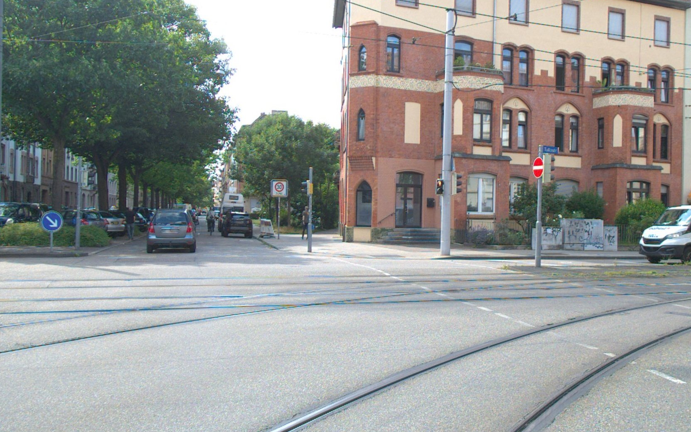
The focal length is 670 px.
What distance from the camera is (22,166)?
7274cm

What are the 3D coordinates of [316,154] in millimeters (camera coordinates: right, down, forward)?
(-2421, -4881, 55916)

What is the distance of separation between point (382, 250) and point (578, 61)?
19133 mm

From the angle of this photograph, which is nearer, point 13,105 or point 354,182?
point 13,105

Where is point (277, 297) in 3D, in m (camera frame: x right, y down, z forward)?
(-1.21, 1.38, 12.09)

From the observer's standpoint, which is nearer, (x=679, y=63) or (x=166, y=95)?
(x=166, y=95)

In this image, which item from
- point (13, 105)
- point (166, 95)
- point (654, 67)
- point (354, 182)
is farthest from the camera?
point (654, 67)

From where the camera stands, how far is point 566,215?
113ft

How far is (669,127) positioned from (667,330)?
37298mm

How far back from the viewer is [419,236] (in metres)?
34.1

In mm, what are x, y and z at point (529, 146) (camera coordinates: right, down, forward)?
(10468, -3782, 38132)

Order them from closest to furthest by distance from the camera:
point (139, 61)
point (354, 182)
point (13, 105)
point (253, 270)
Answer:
point (253, 270) < point (13, 105) < point (139, 61) < point (354, 182)

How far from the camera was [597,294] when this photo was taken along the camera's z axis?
1343cm

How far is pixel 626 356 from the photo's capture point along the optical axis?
24.6 ft

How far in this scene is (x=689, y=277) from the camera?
58.1 feet

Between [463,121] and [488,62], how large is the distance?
15.0ft

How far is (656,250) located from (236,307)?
19722 millimetres

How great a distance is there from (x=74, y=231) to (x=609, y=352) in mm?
25347

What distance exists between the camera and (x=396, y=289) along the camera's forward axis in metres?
13.8

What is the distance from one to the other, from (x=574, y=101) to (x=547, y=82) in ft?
7.16

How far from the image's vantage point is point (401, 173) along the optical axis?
35245mm

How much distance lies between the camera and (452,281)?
1549cm

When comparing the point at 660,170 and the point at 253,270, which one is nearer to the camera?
the point at 253,270
